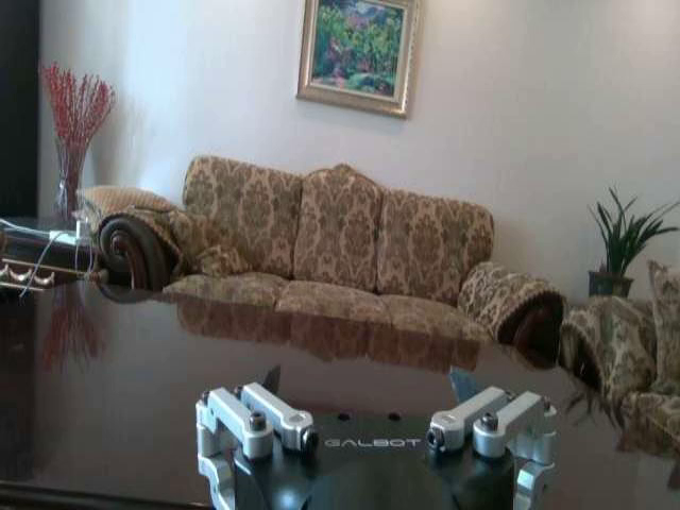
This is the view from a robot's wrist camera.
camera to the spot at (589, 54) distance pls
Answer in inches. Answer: The depth is 98.9 inches.
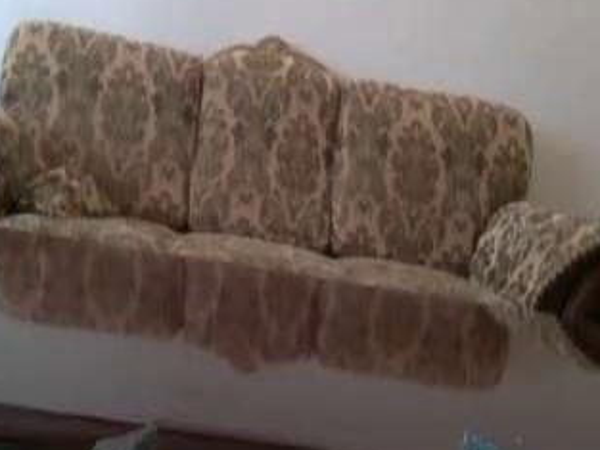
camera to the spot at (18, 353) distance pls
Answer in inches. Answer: The depth is 26.9 inches.
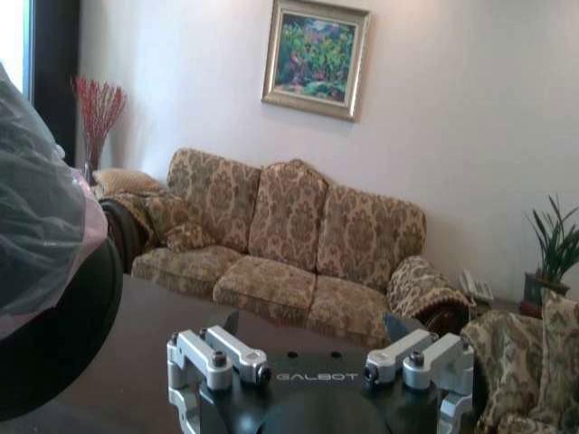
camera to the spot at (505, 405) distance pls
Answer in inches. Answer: The depth is 47.4 inches.
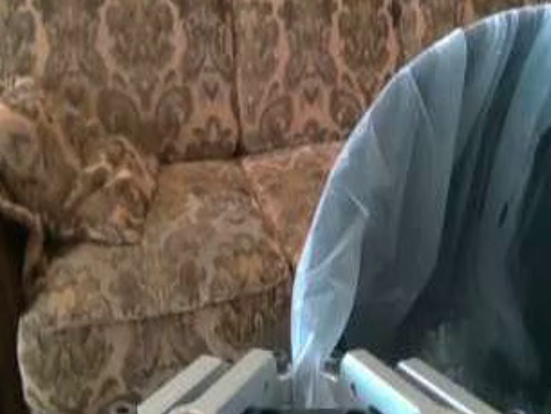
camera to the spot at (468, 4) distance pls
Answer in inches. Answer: The depth is 70.3 inches.
